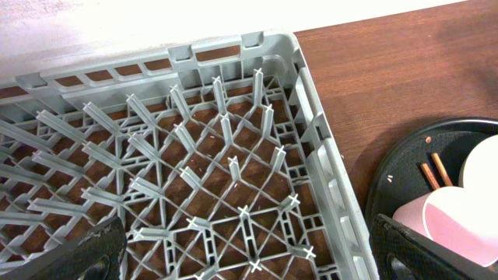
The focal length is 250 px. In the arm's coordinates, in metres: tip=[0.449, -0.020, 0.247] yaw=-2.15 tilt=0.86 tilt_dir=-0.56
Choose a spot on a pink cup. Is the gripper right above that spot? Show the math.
Pink cup: pixel (459, 225)
Going straight down, the gripper lands at: (252, 242)
Gap right in the picture ≈ 0.221 m
Gap up in the picture ≈ 0.017 m
Picture right, in the arm's axes = (cos(yaw), sin(yaw)) = (cos(-2.15), sin(-2.15)) = (-0.547, -0.837)
Picture up, in the arm's axes = (-sin(yaw), cos(yaw)) = (0.837, -0.547)
Move = gap right × picture right + gap up × picture up = 0.221 × (-0.547, -0.837) + 0.017 × (0.837, -0.547) = (-0.107, -0.194) m
Target = tip + move = (0.449, -0.020) + (-0.107, -0.194) = (0.342, -0.214) m
Distance to move = √((-0.107)² + (-0.194)²) = 0.222 m
Lined up (within 0.02 m)? 0.222 ≥ 0.02, so no
